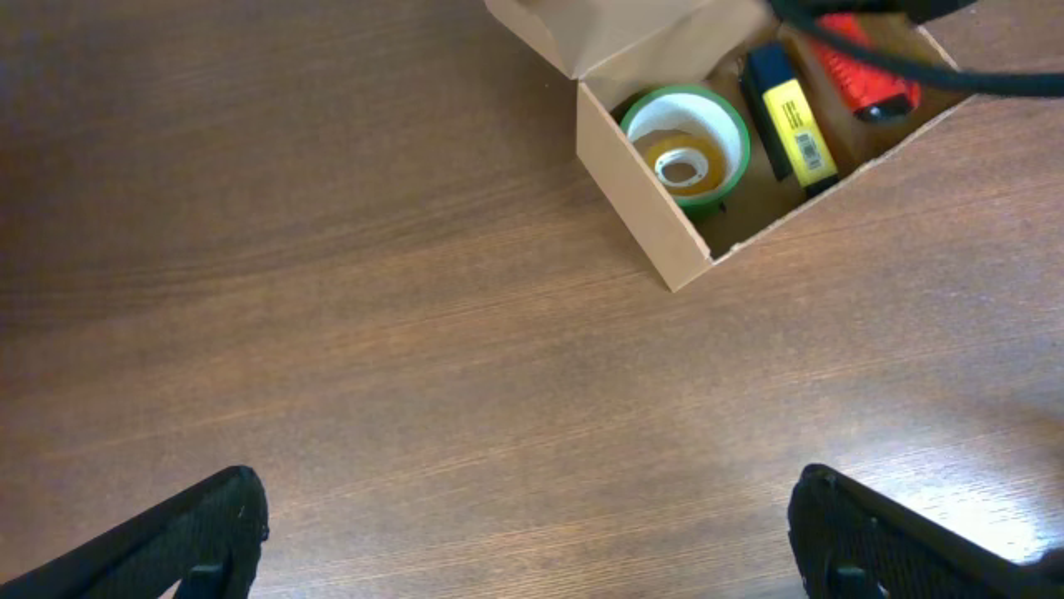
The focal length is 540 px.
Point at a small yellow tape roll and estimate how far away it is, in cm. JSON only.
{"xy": [689, 150], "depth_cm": 40.5}
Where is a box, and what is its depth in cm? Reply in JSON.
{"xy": [629, 47], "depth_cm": 33.1}
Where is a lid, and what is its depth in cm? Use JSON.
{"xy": [577, 32], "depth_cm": 33.9}
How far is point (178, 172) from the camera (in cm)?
45.0
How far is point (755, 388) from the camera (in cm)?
38.8
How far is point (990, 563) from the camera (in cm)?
6.1
